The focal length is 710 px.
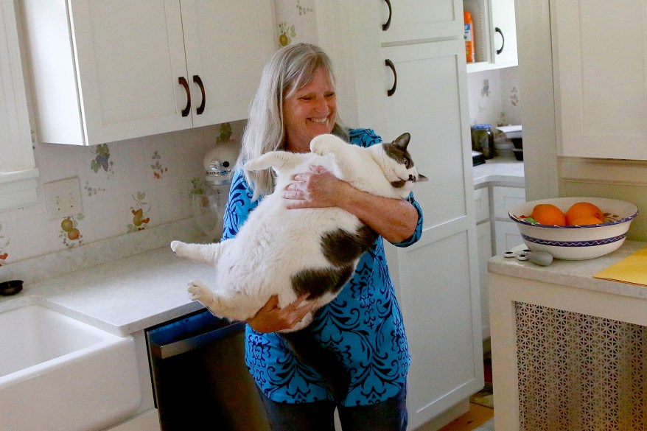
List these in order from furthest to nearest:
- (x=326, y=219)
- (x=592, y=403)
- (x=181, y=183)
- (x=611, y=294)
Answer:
(x=181, y=183) → (x=592, y=403) → (x=611, y=294) → (x=326, y=219)

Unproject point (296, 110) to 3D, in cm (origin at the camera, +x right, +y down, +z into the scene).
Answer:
(-6, -24, 164)

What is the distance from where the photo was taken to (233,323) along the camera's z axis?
2139mm

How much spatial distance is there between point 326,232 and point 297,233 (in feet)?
0.20

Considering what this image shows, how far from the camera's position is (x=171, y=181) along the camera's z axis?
261 cm

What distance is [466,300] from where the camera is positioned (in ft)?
9.61

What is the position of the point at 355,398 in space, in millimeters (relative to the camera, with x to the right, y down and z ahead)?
(72, 409, 1584)

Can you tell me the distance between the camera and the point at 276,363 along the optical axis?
162cm

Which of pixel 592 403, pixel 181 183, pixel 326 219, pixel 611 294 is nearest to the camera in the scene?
pixel 326 219

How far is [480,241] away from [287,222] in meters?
2.28

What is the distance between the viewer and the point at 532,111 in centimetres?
215

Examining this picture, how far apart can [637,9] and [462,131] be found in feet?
3.70

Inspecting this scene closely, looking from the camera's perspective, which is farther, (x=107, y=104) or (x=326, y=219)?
(x=107, y=104)

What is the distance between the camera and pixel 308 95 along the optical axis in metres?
1.63

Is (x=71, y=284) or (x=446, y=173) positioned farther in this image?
(x=446, y=173)

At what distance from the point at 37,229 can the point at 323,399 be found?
1.19 metres

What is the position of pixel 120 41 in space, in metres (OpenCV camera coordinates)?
(-0.60, -0.51, 2.08)

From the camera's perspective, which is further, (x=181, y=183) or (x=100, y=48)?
(x=181, y=183)

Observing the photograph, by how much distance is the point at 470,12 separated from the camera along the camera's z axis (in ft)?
12.1

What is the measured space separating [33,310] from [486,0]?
2654mm

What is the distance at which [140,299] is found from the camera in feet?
6.69

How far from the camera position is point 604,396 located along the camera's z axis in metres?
1.99

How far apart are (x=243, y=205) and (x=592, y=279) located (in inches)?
34.0
